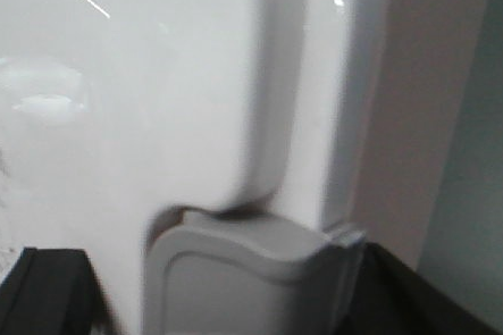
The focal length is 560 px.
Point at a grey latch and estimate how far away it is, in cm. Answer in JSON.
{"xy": [250, 291], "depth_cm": 7.9}
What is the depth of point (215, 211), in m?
0.084
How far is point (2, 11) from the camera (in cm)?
10.8
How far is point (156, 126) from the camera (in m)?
0.088
